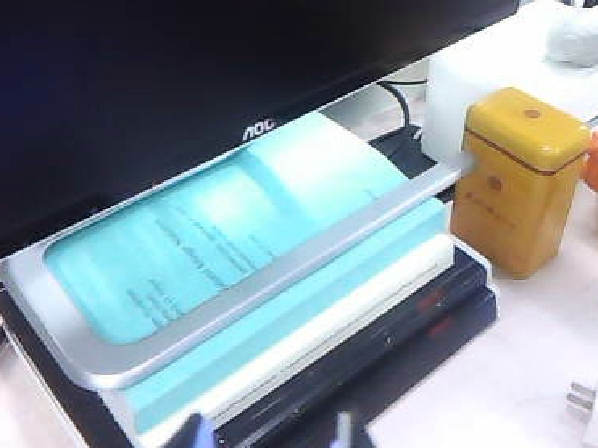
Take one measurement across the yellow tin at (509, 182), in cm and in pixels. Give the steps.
Real size ≈ 8.2 cm
Edges: (467, 169), (570, 201)
Apparent size = √((570 - 467)² + (201 - 169)²) = 108 px
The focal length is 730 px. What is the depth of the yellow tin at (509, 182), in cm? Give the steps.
Depth = focal length × real size / apparent size = 730 × 8.2 / 108 = 55.4 cm
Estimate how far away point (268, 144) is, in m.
0.560
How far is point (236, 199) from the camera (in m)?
0.514
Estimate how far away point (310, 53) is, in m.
0.435
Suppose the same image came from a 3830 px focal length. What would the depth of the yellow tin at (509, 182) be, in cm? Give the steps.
Depth = focal length × real size / apparent size = 3830 × 8.2 / 108 = 290.8 cm
